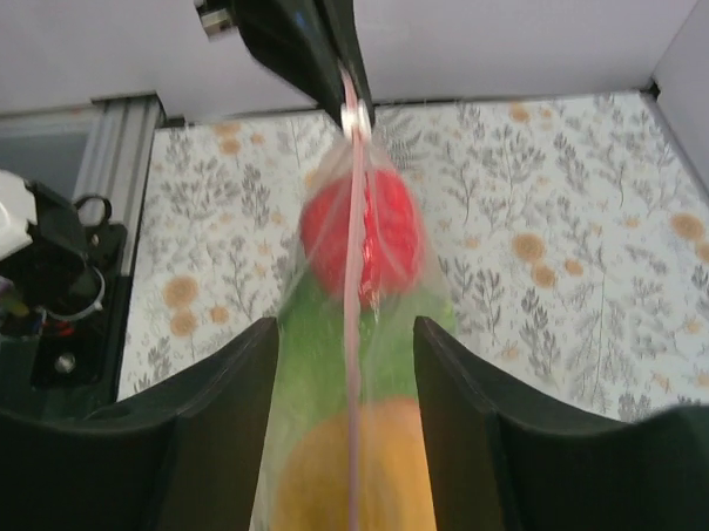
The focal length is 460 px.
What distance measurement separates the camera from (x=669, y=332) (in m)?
0.492

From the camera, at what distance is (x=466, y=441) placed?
81 mm

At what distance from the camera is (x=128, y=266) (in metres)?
0.536

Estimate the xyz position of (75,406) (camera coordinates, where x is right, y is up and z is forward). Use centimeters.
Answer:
(-28.0, -14.1, 45.5)

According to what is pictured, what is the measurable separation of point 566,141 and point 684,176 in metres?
0.154

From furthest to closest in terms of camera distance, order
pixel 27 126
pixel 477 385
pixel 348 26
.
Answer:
pixel 27 126
pixel 348 26
pixel 477 385

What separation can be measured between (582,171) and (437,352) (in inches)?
22.99

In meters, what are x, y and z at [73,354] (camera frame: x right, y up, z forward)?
(-0.294, -0.093, 0.474)

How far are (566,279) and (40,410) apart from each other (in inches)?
22.59

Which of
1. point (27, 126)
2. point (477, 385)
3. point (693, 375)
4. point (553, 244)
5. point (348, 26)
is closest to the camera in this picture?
point (477, 385)

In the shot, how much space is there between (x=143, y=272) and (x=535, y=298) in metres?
0.446

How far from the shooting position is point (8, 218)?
35.7 cm

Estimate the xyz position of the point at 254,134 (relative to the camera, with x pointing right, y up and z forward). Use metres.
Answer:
(-0.139, 0.182, 0.636)

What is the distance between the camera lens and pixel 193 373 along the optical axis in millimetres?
95

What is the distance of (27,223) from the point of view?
0.376 metres

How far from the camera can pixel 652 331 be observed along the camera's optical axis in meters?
0.492

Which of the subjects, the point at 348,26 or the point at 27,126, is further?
the point at 27,126

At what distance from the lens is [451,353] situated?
0.107 m

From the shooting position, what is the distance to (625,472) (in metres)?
0.040

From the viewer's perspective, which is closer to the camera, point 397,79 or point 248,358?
point 248,358

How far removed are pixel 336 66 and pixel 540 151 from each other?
1.644ft

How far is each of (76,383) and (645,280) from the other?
62.4 centimetres

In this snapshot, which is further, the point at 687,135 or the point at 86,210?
the point at 687,135
